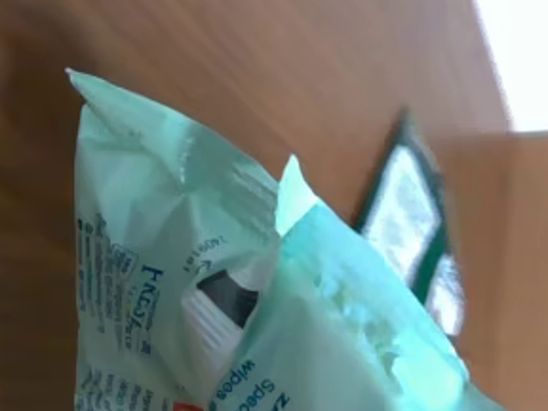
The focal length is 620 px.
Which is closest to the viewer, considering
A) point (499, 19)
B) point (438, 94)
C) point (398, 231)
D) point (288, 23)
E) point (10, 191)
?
point (10, 191)

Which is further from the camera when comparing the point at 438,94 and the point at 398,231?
the point at 438,94

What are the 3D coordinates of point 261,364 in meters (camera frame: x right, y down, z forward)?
(-0.002, 0.019, 0.074)

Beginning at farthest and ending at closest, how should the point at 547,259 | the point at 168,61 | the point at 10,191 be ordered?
the point at 547,259, the point at 168,61, the point at 10,191

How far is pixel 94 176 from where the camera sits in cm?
10.8

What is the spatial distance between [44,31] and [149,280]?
83 mm

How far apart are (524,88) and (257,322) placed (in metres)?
0.659

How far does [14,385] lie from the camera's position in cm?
13.7

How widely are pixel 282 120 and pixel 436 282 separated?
0.181 m

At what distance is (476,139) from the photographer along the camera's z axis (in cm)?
57.8

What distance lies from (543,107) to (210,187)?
0.667 metres

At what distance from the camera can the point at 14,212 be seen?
0.456 ft

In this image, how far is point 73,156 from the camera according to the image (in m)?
0.155

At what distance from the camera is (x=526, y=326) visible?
2.103 feet

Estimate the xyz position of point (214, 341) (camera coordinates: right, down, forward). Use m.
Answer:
(-0.008, 0.018, 0.079)

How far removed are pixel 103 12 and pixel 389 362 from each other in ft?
0.423

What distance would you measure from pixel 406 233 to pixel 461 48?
242 millimetres

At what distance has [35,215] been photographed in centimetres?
14.4

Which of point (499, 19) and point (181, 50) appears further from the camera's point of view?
point (499, 19)

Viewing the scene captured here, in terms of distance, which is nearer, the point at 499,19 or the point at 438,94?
the point at 438,94

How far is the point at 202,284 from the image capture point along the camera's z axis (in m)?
0.084

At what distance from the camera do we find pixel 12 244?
0.455 feet

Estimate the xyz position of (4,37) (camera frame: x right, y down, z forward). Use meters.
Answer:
(-0.060, -0.038, 0.138)
